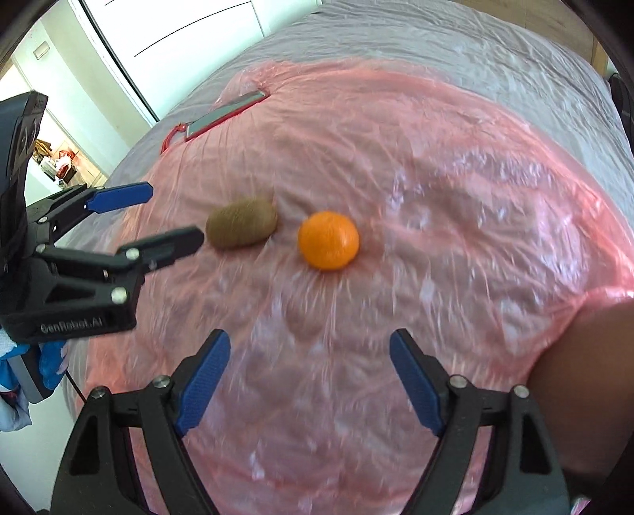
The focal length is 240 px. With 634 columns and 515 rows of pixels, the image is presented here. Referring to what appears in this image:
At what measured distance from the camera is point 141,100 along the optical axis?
54.2 cm

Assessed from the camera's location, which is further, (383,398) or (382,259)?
(382,259)

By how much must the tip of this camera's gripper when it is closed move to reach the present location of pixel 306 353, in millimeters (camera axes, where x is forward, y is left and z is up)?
(31, 4, -24)

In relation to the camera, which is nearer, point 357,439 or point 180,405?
point 180,405

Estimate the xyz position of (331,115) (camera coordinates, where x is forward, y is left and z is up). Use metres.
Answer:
(0.236, -0.024, 0.170)

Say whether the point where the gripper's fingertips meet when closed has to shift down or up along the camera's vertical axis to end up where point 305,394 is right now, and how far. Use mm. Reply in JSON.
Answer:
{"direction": "down", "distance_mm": 51}

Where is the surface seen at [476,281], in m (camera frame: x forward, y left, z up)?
(0.151, -0.124, -0.011)

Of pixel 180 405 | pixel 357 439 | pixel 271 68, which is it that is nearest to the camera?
pixel 180 405

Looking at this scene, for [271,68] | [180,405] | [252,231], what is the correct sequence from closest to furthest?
[180,405] → [252,231] → [271,68]

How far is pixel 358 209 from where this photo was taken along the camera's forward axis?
0.647ft

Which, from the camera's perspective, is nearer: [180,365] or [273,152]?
[180,365]

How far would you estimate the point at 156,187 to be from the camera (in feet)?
0.89

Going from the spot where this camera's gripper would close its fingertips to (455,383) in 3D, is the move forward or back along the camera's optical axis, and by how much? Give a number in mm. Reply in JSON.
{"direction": "back", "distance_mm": 63}

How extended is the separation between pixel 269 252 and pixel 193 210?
11.0 centimetres

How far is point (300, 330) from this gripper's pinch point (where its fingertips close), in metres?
0.04

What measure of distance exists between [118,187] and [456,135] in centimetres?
32.0

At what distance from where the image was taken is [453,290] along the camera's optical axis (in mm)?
152

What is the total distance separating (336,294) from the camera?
176 millimetres

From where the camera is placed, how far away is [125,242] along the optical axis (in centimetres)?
25.4

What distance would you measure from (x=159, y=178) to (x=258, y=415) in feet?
1.04

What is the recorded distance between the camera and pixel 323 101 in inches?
9.97

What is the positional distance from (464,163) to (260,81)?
40.4cm

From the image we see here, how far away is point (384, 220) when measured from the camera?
184 mm

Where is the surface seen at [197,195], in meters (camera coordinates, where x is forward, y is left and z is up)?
(0.247, 0.127, 0.079)

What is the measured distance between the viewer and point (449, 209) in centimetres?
17.3

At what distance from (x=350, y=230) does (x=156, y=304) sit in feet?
0.64

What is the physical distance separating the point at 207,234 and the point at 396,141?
0.20 m
